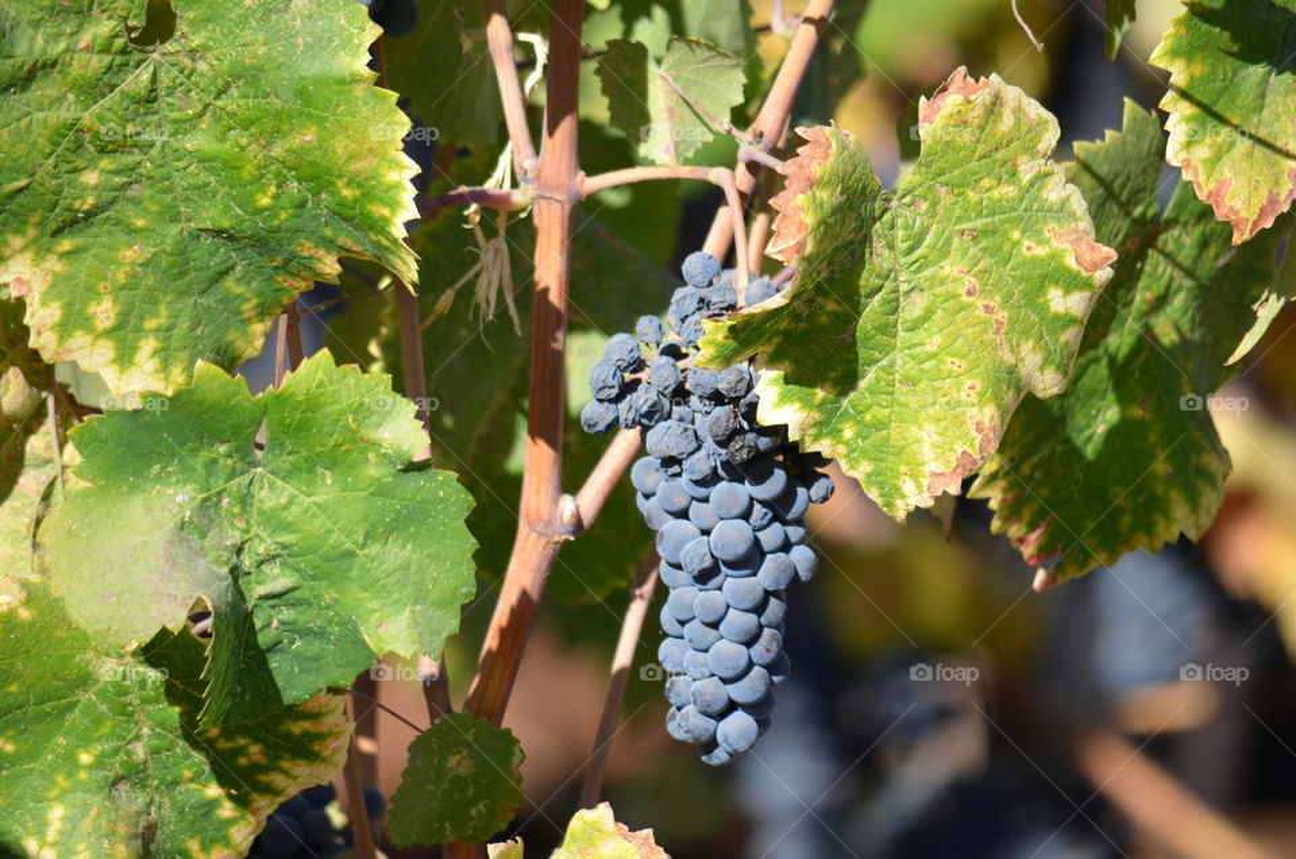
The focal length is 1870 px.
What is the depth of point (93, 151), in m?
0.506
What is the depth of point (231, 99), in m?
0.510
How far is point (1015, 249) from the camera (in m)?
0.519
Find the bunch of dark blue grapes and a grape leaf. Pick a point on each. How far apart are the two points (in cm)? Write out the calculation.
Bunch of dark blue grapes: pixel (710, 512), depth ≈ 54.9 cm
Grape leaf: pixel (1133, 377), depth ≈ 63.1 cm
Offset in the image plane ≈ 15.1 cm
Depth offset = 63.1 − 54.9 = 8.2 cm
Straight-line distance = √(offset in the image plane² + depth offset²) = √(15.1² + 8.2²) = 17.2 cm
